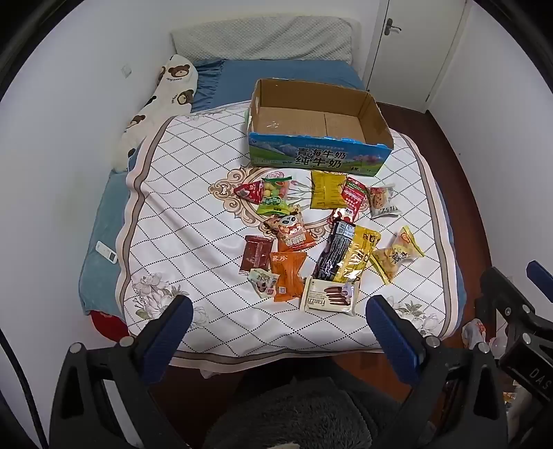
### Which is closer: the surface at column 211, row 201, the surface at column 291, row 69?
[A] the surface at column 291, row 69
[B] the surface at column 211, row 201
B

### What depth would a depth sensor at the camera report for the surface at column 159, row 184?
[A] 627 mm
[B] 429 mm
B

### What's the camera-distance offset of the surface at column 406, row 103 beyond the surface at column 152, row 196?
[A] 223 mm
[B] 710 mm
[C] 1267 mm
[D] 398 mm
C

